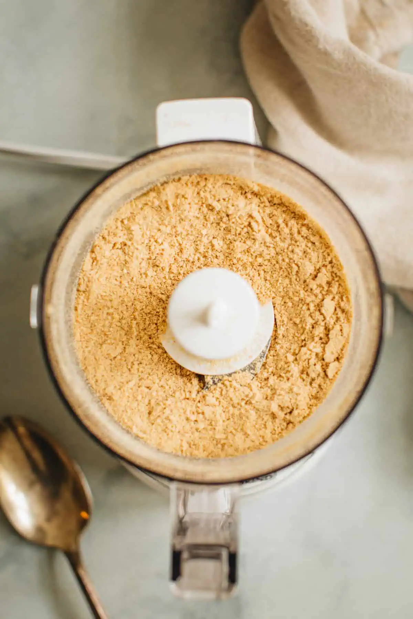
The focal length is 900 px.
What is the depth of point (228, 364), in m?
0.504
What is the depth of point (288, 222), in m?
0.523
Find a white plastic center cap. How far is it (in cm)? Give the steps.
Pixel: (213, 313)
Opposite edges: (175, 288), (252, 338)
Size in the image = √((252 − 175)² + (338 − 288)²) = 92 px
Physical size ≈ 5.0 cm
Distance from the camera = focal length × physical size ÷ size in the image = 900 × 5.0 ÷ 92 = 48.9 cm
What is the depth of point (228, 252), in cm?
51.9
